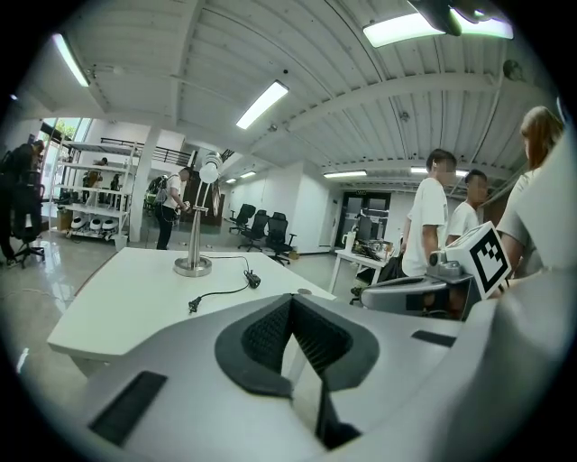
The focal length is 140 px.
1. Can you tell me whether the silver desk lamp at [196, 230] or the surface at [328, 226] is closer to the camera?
The silver desk lamp at [196, 230].
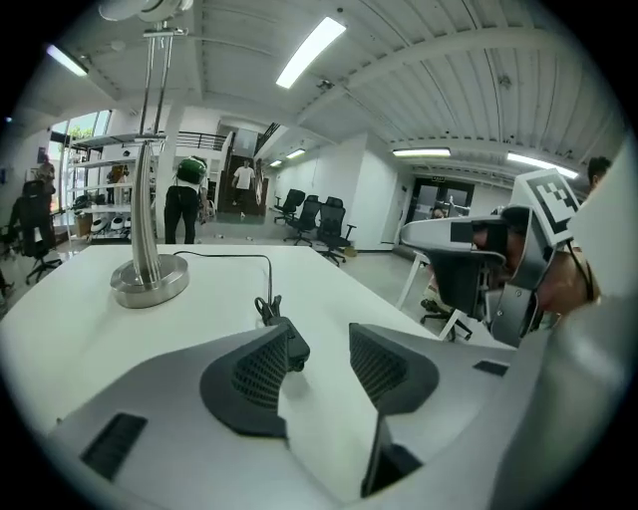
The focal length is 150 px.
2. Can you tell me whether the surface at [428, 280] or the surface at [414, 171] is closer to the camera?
The surface at [428, 280].
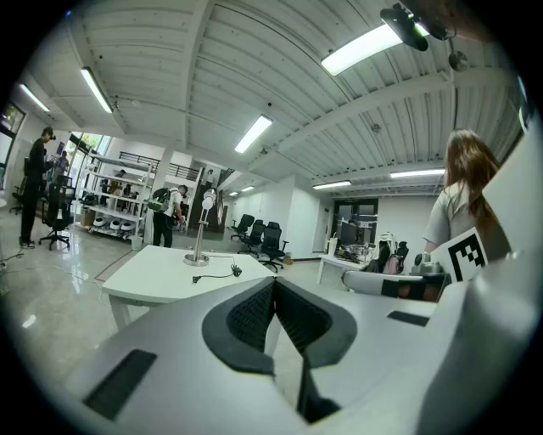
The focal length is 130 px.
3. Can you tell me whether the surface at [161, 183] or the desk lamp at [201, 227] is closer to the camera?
The desk lamp at [201, 227].
